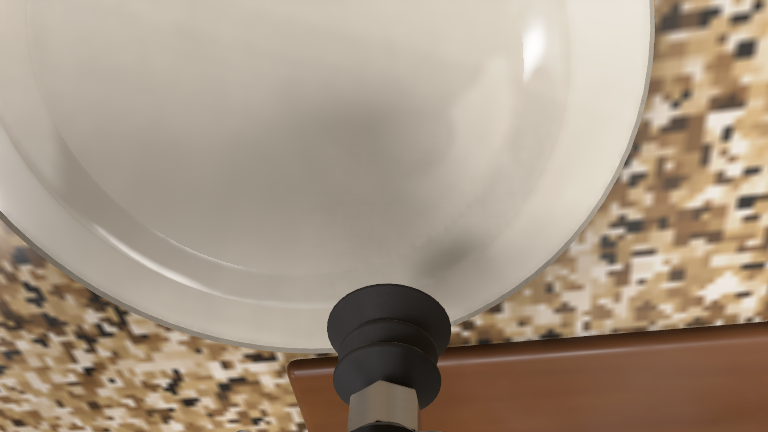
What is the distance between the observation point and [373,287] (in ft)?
0.41

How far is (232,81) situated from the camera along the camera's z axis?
14.8 cm

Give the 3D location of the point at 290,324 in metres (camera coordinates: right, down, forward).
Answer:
(-0.026, 0.030, 0.186)

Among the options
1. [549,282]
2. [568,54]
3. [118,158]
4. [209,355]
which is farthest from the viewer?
[209,355]

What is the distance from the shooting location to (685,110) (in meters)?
0.15

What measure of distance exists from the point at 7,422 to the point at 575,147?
0.21 meters

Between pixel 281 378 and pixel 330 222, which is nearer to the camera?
pixel 330 222

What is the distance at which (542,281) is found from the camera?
0.611 ft

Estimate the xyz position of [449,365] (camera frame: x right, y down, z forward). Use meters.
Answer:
(0.020, 0.045, 0.201)

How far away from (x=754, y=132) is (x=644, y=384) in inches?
3.35

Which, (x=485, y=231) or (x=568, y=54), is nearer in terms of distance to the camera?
(x=568, y=54)

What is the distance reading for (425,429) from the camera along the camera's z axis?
22.0 cm

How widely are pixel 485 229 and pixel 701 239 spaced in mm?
60

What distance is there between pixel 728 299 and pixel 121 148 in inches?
6.60

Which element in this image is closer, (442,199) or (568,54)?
(568,54)

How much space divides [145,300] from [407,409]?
10.0cm

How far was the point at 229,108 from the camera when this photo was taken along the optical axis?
0.15m

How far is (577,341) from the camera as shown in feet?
0.65

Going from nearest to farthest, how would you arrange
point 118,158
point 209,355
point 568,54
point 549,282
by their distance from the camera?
point 568,54, point 118,158, point 549,282, point 209,355

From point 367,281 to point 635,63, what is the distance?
8.6cm

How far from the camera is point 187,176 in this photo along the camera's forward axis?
0.538ft

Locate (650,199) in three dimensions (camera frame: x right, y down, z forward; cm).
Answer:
(6.8, -0.4, 16.9)

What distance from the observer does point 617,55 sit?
13.6 cm
